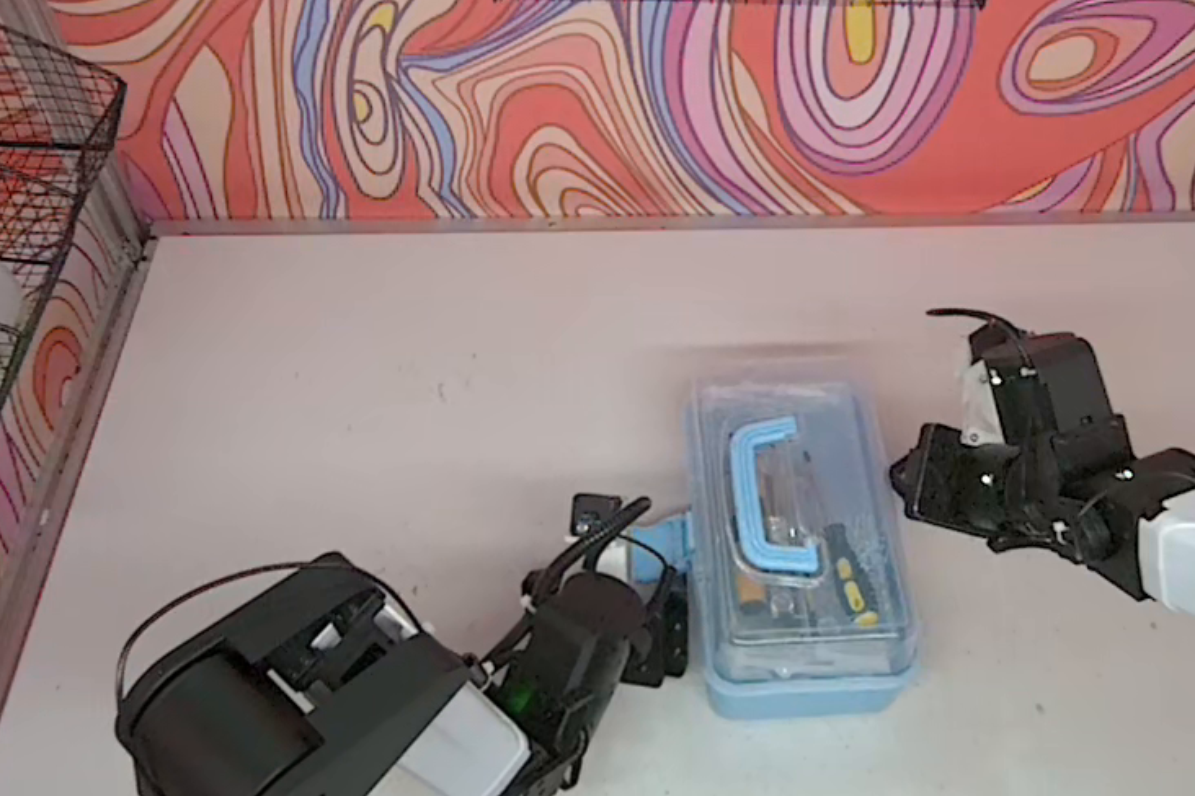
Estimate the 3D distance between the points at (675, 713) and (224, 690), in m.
0.463
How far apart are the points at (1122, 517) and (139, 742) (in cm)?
49.2
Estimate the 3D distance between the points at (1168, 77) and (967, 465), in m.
0.577
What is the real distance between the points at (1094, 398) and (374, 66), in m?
0.744
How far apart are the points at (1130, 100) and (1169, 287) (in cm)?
22.8
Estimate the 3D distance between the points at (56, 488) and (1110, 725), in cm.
91.7
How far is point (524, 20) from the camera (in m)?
1.107
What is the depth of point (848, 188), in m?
1.255
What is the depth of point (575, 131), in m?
1.200
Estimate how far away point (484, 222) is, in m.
1.273
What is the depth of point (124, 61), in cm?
111.9
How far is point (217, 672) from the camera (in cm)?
51.4
